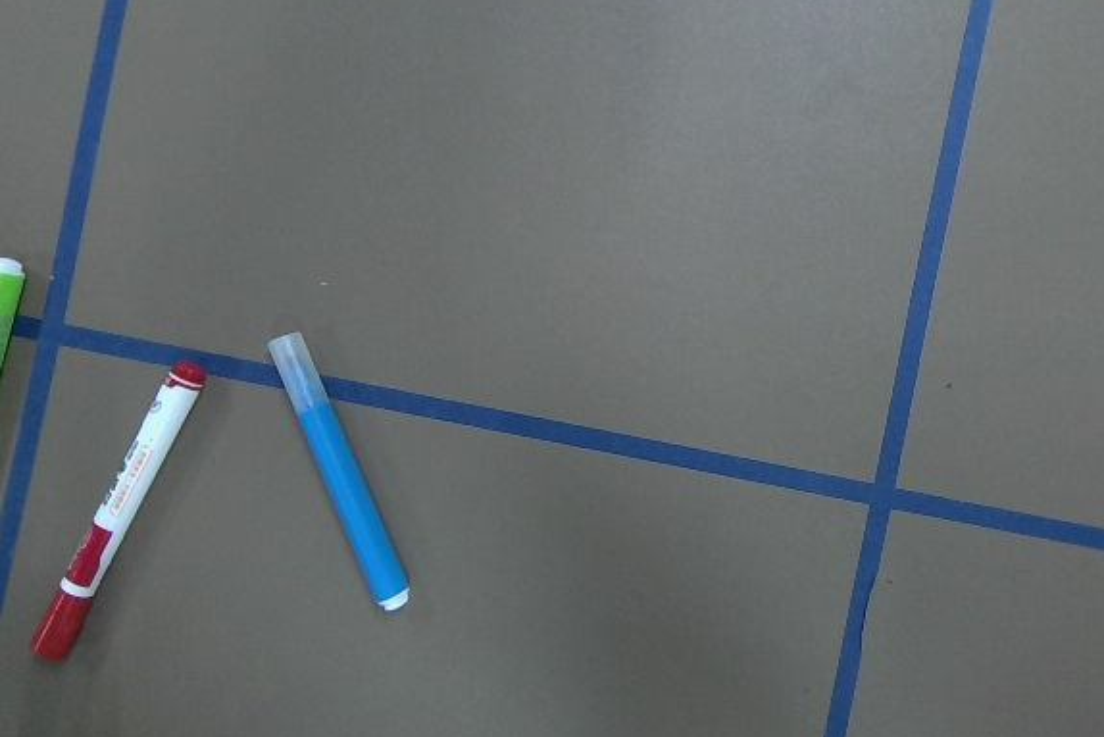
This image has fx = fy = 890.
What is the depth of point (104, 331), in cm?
41.2
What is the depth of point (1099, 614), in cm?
42.0
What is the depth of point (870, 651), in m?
0.417
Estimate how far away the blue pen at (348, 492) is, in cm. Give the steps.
Real size ≈ 13.3 cm
Opposite edges: (282, 337), (399, 608)
Size in the image = √((399 − 282)² + (608 − 337)²) = 295 px
Distance = focal length × real size ÷ size in the image = 890 × 13.3 ÷ 295 = 40.1 cm
